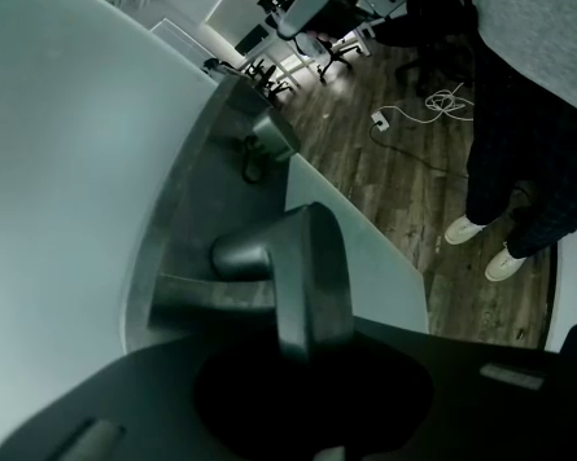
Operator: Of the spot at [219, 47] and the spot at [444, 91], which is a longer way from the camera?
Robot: The spot at [219, 47]
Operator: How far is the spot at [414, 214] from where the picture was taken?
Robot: 35.5 inches
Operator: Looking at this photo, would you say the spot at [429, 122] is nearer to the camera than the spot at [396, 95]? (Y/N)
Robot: Y
